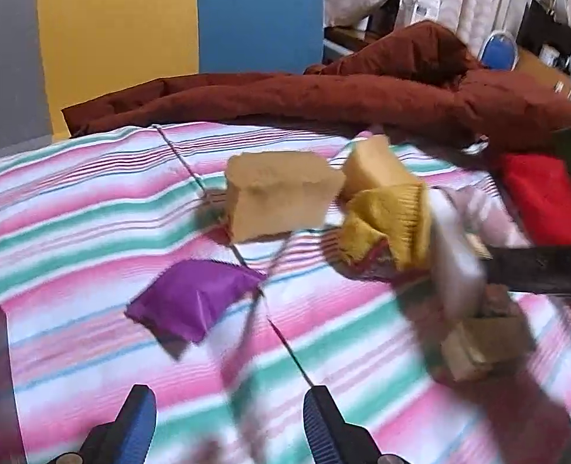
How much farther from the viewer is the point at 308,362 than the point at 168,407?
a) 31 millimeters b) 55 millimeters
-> a) 31 millimeters
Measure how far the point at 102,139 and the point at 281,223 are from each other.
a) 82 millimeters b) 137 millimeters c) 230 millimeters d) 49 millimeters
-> c) 230 millimeters
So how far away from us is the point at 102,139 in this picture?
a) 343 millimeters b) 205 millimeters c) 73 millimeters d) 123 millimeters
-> a) 343 millimeters
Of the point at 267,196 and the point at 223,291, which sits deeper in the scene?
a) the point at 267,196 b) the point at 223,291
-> a) the point at 267,196
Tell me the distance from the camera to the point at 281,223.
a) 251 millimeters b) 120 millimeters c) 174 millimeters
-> a) 251 millimeters
